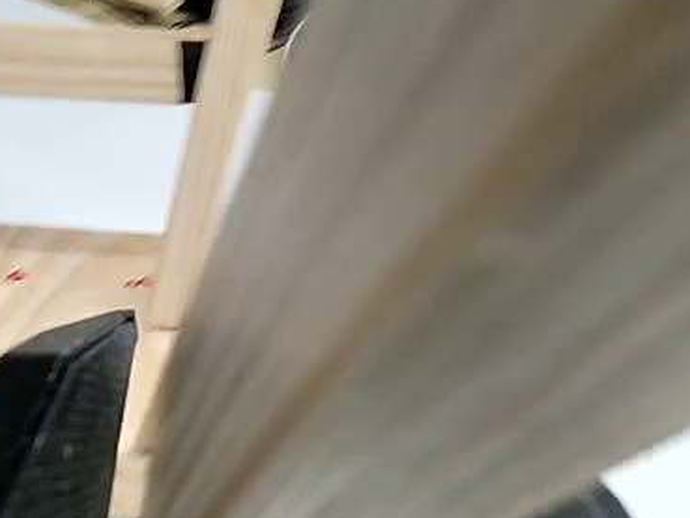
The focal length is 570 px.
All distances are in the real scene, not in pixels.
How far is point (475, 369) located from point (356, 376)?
0.034 ft

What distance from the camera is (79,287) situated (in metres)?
0.28

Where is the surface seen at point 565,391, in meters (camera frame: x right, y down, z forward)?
(0.017, 0.010, 0.047)

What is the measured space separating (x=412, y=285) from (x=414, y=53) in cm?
2.0

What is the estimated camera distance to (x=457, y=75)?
44mm

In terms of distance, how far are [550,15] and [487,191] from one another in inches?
0.48

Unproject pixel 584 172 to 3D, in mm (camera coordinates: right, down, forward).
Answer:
(15, -5, 39)

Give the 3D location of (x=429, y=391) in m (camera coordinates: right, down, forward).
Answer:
(0.007, 0.012, 0.051)

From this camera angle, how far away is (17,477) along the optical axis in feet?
0.17

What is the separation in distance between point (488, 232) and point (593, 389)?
0.052 feet

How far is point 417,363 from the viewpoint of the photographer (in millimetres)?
50

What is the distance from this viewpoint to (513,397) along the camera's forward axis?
49 mm

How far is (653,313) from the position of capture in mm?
42

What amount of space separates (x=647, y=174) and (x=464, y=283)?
0.044 feet

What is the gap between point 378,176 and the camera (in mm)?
54

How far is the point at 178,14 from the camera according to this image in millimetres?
572

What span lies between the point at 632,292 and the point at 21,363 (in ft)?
0.21

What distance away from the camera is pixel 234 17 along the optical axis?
0.19 meters
